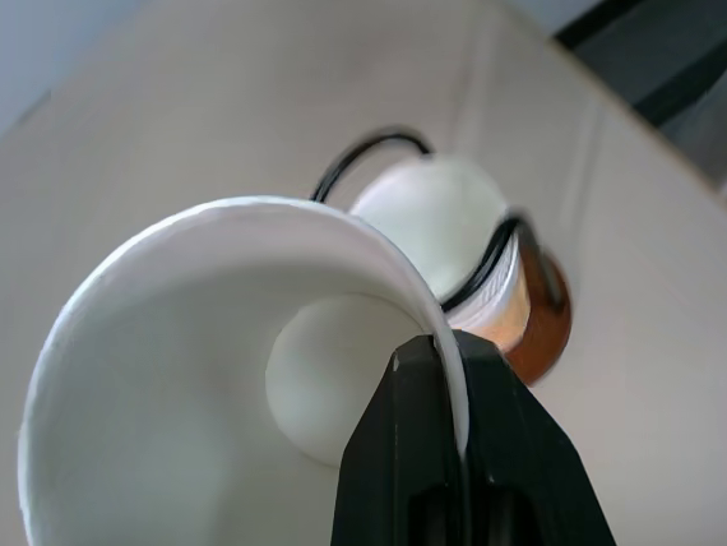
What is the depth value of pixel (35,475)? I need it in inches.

Estimated at 2.9 in.

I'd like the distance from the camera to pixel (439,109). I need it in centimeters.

Approximately 35.1 cm.

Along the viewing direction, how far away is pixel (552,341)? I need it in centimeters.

26.3 cm, roughly.

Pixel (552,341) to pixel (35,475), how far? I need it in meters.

approx 0.241 m

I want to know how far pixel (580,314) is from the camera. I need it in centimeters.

Maybe 26.8 cm.

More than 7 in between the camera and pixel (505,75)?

Yep.

